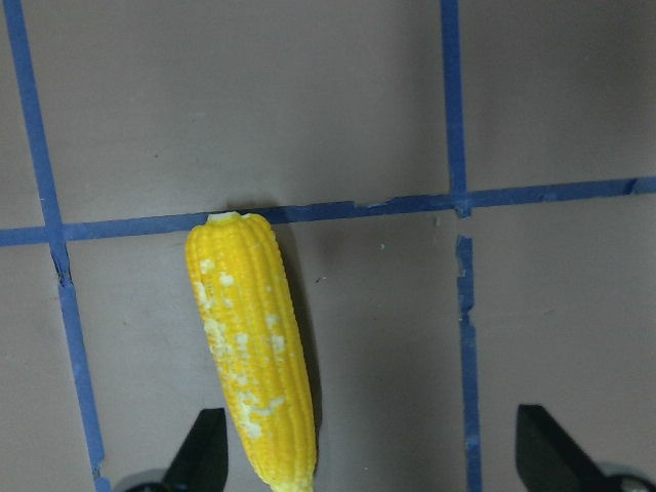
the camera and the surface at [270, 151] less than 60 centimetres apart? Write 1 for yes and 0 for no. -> 1
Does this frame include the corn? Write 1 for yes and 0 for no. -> 1
